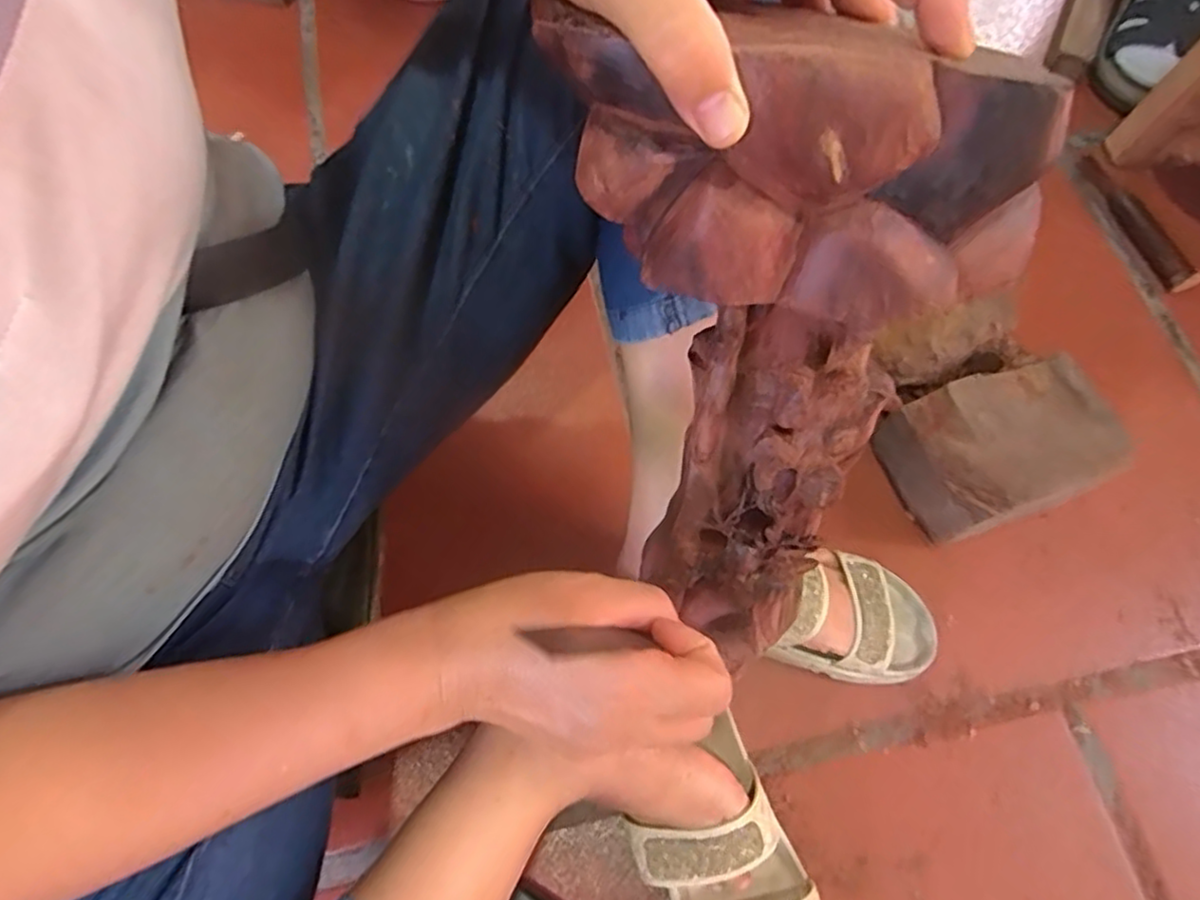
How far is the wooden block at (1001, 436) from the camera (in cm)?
52.0
